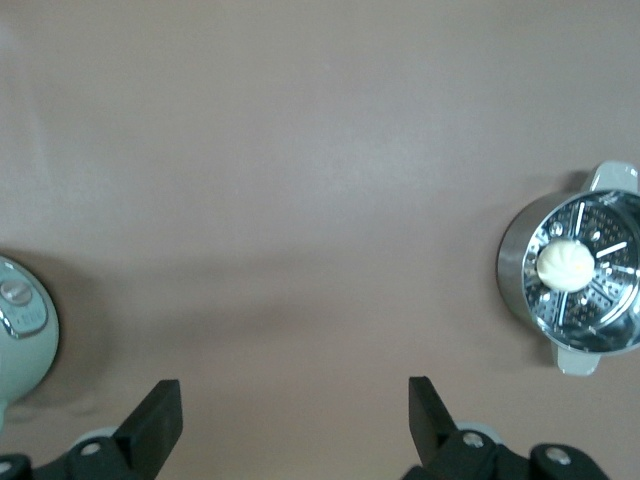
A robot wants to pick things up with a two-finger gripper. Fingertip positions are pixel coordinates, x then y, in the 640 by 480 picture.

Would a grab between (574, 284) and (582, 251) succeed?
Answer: No

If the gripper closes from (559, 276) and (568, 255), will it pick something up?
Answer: No

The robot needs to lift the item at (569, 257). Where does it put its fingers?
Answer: [[554, 292], [572, 238]]

